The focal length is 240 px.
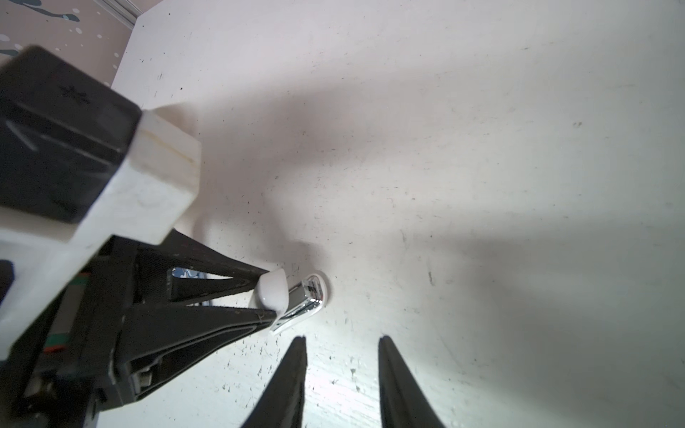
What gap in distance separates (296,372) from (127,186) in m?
0.070

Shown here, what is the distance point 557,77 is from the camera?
0.506ft

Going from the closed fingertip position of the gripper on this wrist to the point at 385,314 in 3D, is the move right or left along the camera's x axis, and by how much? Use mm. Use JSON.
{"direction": "right", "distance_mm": 31}

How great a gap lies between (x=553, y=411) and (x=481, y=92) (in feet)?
0.596

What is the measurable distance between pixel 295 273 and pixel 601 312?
0.622 feet

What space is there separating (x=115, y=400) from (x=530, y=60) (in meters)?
0.294

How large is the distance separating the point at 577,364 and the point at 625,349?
0.068 feet

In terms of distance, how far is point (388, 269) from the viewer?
17.2 centimetres

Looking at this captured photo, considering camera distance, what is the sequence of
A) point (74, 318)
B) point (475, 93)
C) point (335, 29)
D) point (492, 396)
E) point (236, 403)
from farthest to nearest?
point (335, 29) > point (236, 403) > point (475, 93) > point (492, 396) > point (74, 318)

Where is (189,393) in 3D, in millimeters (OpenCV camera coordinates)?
(-143, 162, 226)

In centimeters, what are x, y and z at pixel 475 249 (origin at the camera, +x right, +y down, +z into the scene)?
(8.4, 2.3, 15.1)

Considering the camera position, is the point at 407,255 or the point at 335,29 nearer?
the point at 407,255

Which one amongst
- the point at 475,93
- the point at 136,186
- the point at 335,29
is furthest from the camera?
the point at 335,29

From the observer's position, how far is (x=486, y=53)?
179 millimetres

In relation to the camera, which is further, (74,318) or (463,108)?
(463,108)

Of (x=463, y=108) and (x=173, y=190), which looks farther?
(x=463, y=108)

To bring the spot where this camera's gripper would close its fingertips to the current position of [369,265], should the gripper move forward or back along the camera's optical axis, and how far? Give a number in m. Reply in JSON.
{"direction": "forward", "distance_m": 0.085}

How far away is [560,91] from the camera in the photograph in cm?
15.2

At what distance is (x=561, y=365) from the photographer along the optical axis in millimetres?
122

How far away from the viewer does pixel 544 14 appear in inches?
6.59

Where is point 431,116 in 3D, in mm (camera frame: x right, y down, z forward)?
(69, -68, 186)

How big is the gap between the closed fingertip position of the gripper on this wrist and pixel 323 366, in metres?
0.100

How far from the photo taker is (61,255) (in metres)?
0.071

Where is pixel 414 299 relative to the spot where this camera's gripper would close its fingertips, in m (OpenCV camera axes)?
(0.049, 0.005, 0.065)

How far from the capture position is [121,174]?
63 millimetres

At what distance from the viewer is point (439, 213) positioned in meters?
0.166

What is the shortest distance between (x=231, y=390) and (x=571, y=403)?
23.2 cm
